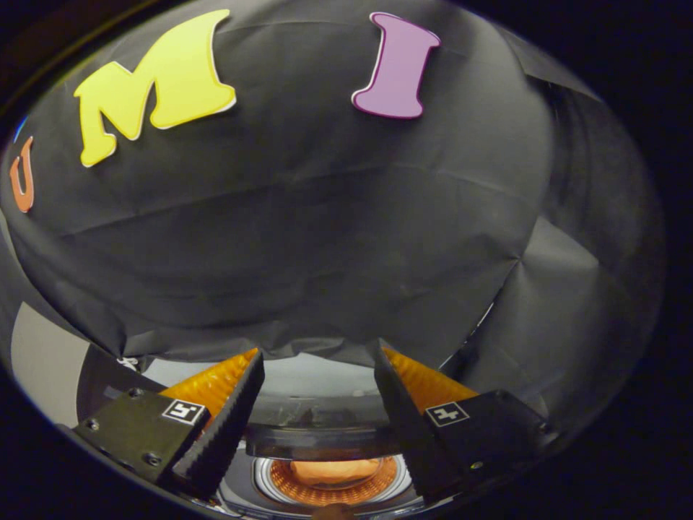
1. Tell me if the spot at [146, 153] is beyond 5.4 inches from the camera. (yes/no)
yes
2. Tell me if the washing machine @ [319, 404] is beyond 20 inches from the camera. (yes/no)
no
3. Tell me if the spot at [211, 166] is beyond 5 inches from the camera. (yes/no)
yes
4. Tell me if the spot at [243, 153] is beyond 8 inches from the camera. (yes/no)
yes
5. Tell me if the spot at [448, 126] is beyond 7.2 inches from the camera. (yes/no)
yes
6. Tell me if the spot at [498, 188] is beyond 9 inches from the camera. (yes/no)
yes
